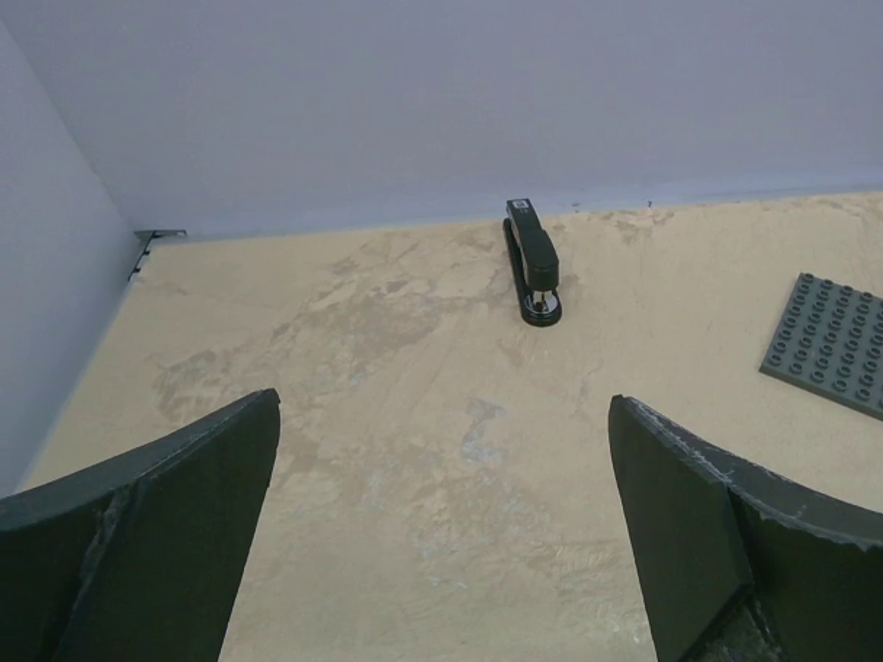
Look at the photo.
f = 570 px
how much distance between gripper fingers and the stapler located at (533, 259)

13.5 in

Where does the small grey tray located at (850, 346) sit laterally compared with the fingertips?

right by 12.3 in

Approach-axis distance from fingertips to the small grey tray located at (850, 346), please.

7.9 in

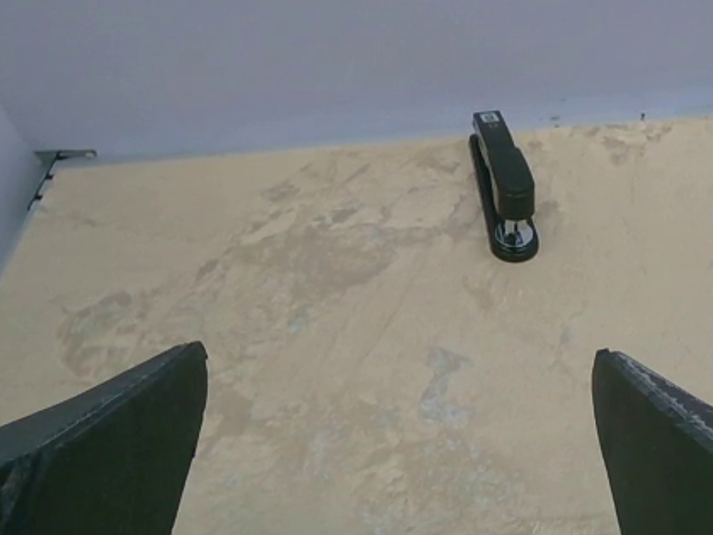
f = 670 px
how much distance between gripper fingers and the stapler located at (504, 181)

13.3 in

